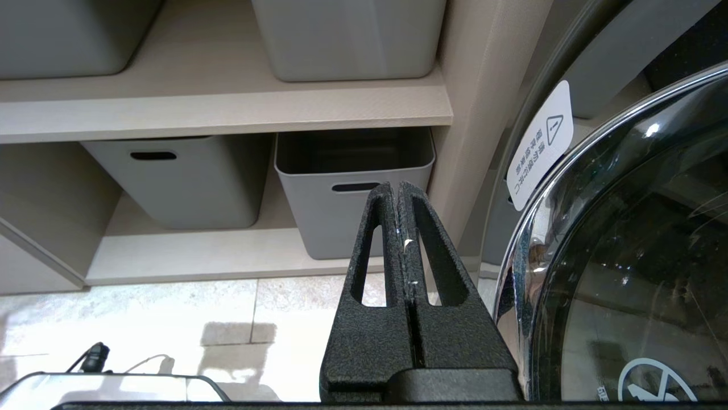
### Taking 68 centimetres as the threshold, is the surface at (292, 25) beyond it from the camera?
nope

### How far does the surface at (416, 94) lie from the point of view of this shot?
~48.2 centimetres

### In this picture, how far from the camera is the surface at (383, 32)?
~44.2 centimetres

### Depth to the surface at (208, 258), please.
~77.4 centimetres

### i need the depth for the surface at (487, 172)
~45.7 centimetres

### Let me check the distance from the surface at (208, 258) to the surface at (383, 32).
~58.0 centimetres

